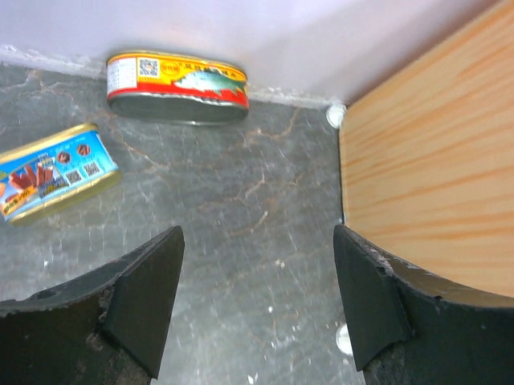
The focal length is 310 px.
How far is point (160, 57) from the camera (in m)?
0.296
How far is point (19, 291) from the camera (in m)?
0.271
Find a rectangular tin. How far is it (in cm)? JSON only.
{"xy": [65, 168], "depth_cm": 25.9}
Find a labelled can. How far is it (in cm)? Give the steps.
Pixel: (154, 86)
Edge pixels: (106, 81), (246, 95)
Apparent size = √((246 - 106)² + (95 - 81)²) = 141 px
Real size ≈ 13.7 cm
Distance = focal length · real size / apparent size = 310 · 13.7 / 141 = 30.1 cm
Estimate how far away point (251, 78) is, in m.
0.365
